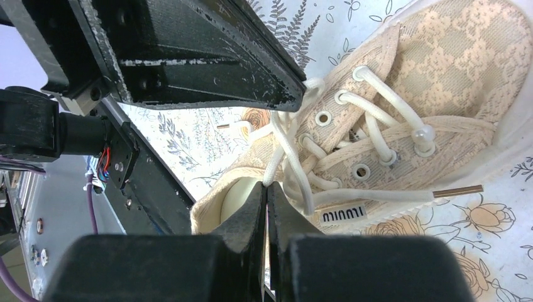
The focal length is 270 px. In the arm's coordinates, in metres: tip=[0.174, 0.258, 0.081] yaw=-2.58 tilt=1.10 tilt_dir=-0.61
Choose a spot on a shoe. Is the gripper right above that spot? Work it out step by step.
Shoe: pixel (435, 78)
Going straight down, the gripper lands at: (329, 184)
Offset right in the image ≈ 0.078 m
Offset up in the image ≈ 0.057 m
Image right, in the arm's axes = (cos(yaw), sin(yaw)) = (cos(-2.58), sin(-2.58)) = (-0.846, -0.533)
Image up, in the arm's axes = (-sin(yaw), cos(yaw)) = (0.533, -0.846)
Move = offset right × image right + offset up × image up = 0.078 × (-0.846, -0.533) + 0.057 × (0.533, -0.846) = (-0.036, -0.090) m
Target = tip + move = (0.174, 0.258) + (-0.036, -0.090) = (0.138, 0.168) m
Distance to move = √((-0.036)² + (-0.090)²) = 0.097 m
Lined up (within 0.02 m)? 0.097 ≥ 0.02, so no
